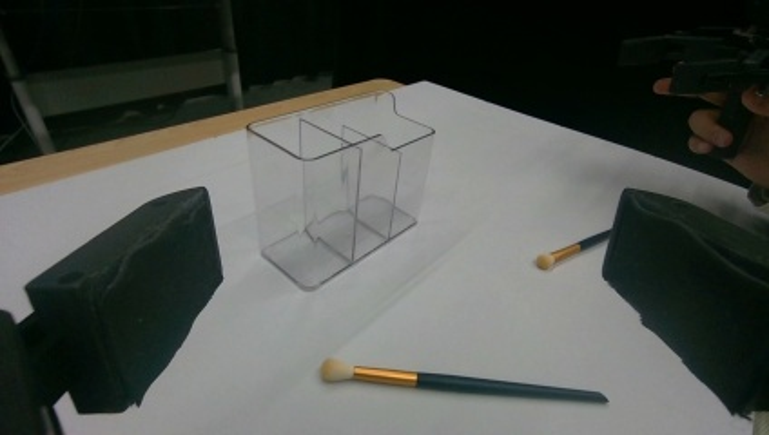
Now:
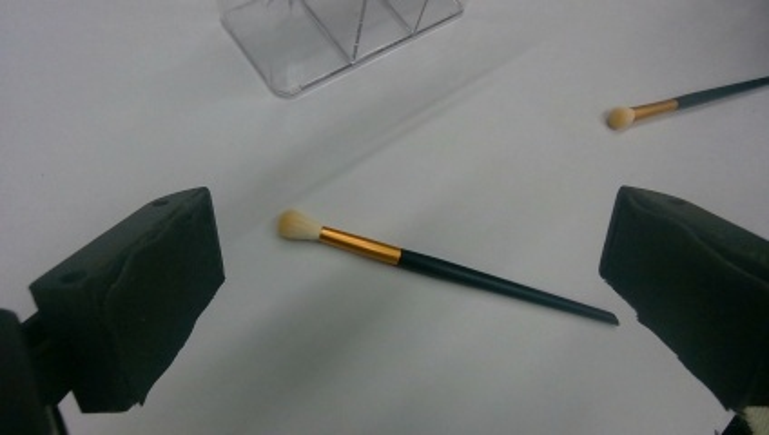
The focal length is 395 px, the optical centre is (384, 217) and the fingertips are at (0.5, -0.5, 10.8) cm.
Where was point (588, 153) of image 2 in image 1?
[532, 287]
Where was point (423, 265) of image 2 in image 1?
[437, 382]
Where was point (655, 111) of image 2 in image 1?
[567, 253]
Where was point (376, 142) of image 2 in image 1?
[380, 306]
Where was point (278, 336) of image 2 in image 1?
out of view
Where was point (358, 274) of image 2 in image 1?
[387, 400]
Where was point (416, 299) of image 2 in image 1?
[437, 411]
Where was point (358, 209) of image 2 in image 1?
[377, 352]
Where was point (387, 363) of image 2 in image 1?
out of view
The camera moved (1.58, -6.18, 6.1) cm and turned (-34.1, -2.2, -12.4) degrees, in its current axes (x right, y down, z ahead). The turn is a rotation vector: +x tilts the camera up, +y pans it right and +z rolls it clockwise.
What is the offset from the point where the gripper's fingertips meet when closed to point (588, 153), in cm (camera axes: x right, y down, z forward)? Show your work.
In image 1: (532, 287)
Lens distortion: small
Without the rotation = (532, 287) rotated by (34.1, 2.2, 12.4) degrees = (565, 78)
Parallax in y = 78 − 153 = -75 px
Pixels from centre = 78 − 217 = -139 px
Depth = (focal length × move down − pixels from centre × move ahead) ÷ parallax = (395 × (-6.18) − (-139) × 6.1) ÷ (-75) = (-2441.1 − (-847.9)) ÷ (-75) = -1593.2 ÷ (-75) = 21.2 cm
Right of the camera = (x − centre x) × depth ÷ focal length = (588 − 384) × 21.2 ÷ 395 = 10.9 cm
Down from the camera = (y − centre y) × depth ÷ focal length = (153 − 217) × 21.2 ÷ 395 = -3.4 cm
Offset = (right, down, depth) − fingertips = (10.9, -3.4, 21.2) − (0.5, -0.5, 10.8) = (10.4, -2.9, 10.4) cm
Would the fingertips close on that exact spot? no
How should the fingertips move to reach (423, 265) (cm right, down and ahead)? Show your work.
In image 1: (437, 382)
Lens distortion: small
Without the rotation = (437, 382) rotated by (34.1, 2.2, 12.4) degrees = (439, 148)
Parallax in y = 148 − 265 = -117 px
Pixels from centre = 148 − 217 = -69 px
Depth = (focal length × move down − pixels from centre × move ahead) ÷ parallax = (395 × (-6.18) − (-69) × 6.1) ÷ (-117) = (-2441.1 − (-420.9)) ÷ (-117) = -2020.2 ÷ (-117) = 17.3 cm
Right of the camera = (x − centre x) × depth ÷ focal length = (423 − 384) × 17.3 ÷ 395 = 1.7 cm
Down from the camera = (y − centre y) × depth ÷ focal length = (265 − 217) × 17.3 ÷ 395 = 2.1 cm
Offset = (right, down, depth) − fingertips = (1.7, 2.1, 17.3) − (0.5, -0.5, 10.8) = (1.2, 2.6, 6.5) cm
Would the fingertips close on that exact spot? no
